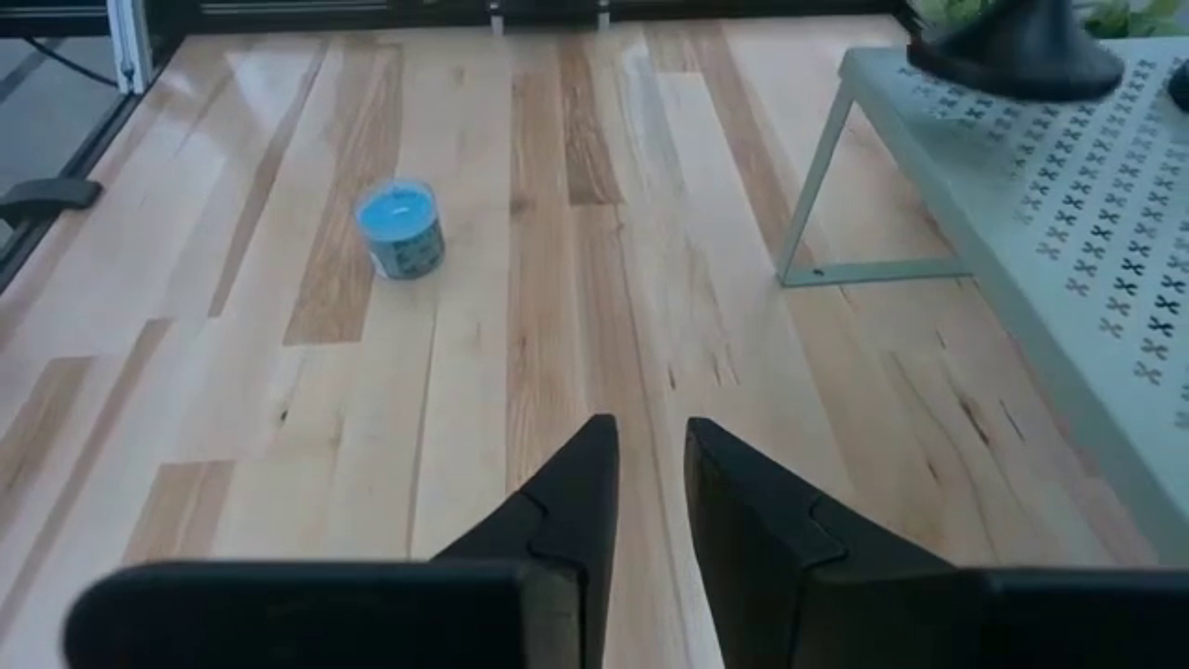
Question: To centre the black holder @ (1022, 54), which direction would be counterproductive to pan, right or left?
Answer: left

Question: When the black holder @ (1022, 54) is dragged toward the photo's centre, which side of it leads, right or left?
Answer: left

